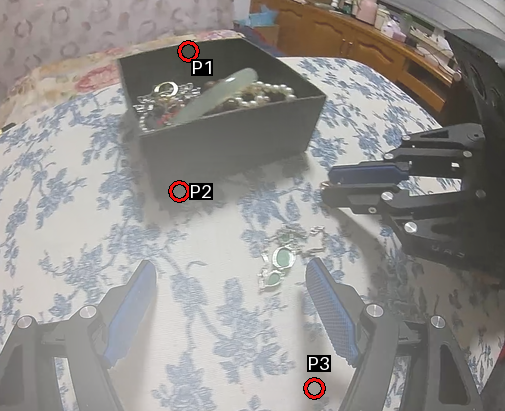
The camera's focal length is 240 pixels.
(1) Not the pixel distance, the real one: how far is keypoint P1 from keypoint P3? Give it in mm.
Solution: 275 mm
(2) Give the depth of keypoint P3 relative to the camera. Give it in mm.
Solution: 101 mm
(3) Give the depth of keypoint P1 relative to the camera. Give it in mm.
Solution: 189 mm
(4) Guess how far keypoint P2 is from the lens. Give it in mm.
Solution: 154 mm
